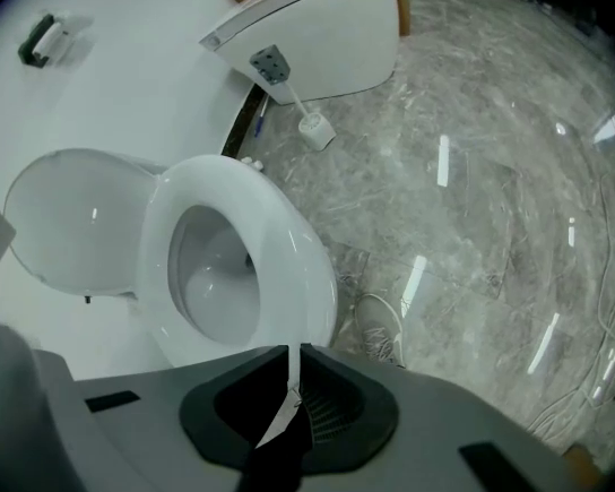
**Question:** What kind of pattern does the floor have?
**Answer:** Grey marble-like veining

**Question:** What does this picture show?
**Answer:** A wide-angle view looks down past a grey and black gripper at a white toilet with its lid raised, beside a shiny grey floor with cables on it.

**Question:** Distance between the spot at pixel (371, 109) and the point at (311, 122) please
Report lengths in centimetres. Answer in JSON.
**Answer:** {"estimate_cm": 24}

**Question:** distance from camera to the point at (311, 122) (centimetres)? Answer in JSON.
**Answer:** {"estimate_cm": 53}

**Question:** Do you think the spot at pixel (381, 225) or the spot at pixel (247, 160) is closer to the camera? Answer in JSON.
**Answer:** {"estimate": "spot at pixel (381, 225)"}

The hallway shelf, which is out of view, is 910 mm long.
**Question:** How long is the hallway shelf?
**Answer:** The hallway shelf is 910 mm long.

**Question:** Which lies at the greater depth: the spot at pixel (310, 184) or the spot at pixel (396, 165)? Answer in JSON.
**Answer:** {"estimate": "spot at pixel (310, 184)"}

